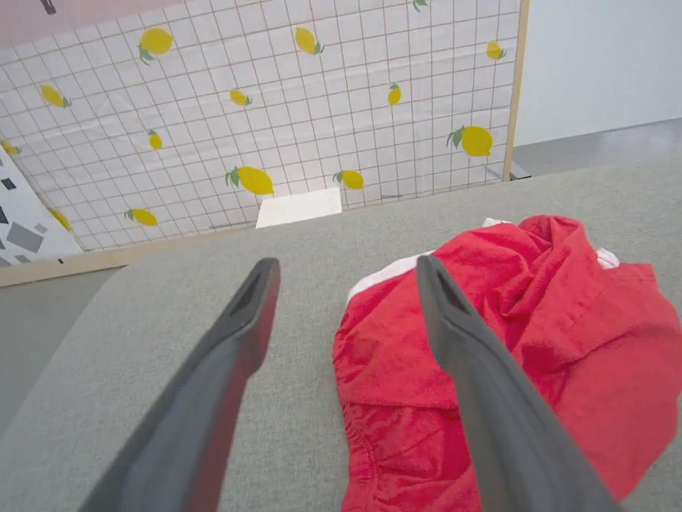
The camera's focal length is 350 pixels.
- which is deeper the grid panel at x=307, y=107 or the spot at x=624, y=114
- The spot at x=624, y=114.
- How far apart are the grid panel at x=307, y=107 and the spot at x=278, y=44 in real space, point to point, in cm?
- 14.2 centimetres.
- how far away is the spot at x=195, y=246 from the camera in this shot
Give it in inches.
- 17.5 inches.
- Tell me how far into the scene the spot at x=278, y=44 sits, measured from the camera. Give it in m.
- 0.710 metres.
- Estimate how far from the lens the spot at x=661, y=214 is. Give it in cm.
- 33.2 centimetres.
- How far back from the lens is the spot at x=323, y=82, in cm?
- 76.5 centimetres.
